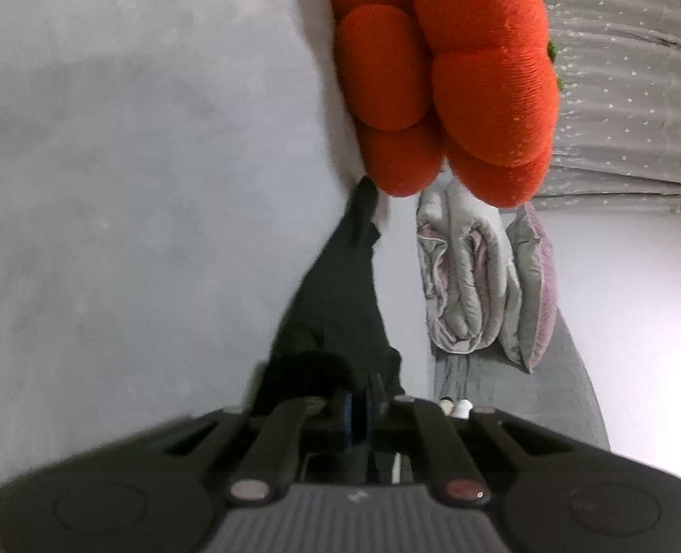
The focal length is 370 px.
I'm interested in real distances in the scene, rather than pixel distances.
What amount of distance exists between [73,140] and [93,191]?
15 millimetres

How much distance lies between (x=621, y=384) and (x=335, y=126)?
1583mm

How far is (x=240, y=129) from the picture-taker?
15.5 centimetres

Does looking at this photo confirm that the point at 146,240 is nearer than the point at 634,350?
Yes

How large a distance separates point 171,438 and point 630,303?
6.940 feet

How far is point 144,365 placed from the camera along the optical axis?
9.4cm

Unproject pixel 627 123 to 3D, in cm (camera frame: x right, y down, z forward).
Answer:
(192.3, -108.3, 178.2)

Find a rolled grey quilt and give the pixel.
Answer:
(464, 283)

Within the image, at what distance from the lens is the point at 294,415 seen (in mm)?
91

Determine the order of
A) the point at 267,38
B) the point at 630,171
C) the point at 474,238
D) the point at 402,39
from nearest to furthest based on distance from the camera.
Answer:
the point at 267,38
the point at 402,39
the point at 474,238
the point at 630,171

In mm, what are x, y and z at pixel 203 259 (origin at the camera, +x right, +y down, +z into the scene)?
(-50, -6, 128)

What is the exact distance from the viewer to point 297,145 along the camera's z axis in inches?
8.79

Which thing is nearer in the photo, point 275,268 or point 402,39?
point 275,268

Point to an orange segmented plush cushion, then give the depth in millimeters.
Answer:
(464, 71), 258 millimeters

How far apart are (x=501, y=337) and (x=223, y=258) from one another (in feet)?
4.211

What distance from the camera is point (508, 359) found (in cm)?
128.3

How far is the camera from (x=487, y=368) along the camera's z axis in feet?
4.129

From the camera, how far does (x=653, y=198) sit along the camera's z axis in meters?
1.993

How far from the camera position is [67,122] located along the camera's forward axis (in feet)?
0.220
